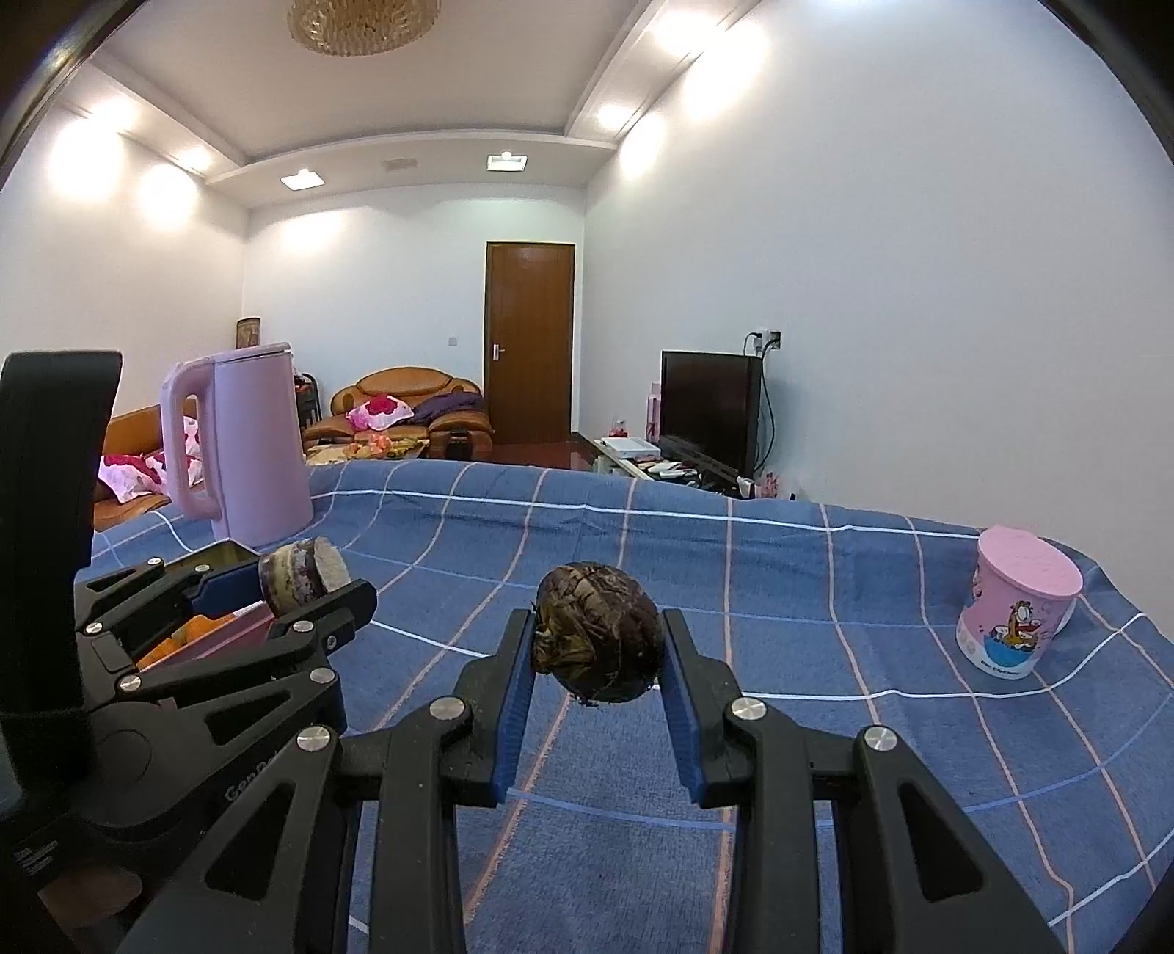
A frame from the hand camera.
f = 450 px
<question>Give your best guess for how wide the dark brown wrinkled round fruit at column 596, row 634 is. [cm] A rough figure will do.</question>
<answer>3 cm.</answer>
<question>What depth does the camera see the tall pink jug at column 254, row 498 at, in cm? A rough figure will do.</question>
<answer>39 cm.</answer>
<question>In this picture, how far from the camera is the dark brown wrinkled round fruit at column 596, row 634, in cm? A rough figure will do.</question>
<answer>10 cm.</answer>
